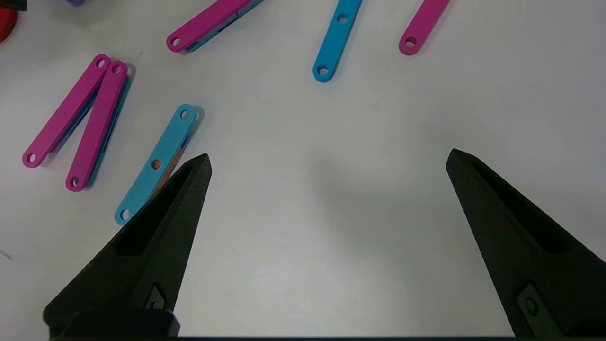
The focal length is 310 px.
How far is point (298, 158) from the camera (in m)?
0.258
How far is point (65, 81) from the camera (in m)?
0.313
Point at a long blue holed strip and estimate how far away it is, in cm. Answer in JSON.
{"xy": [342, 20], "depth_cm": 27.2}
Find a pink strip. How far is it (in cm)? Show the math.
Pixel: (68, 110)
Edge pixels: (27, 166), (108, 56)
Size in the image = √((108 - 27)² + (166 - 56)²) = 137 px
Real size ≈ 12.9 cm
Distance = focal length · real size / size in the image = 310 · 12.9 / 137 = 29.2 cm
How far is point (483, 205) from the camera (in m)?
0.098
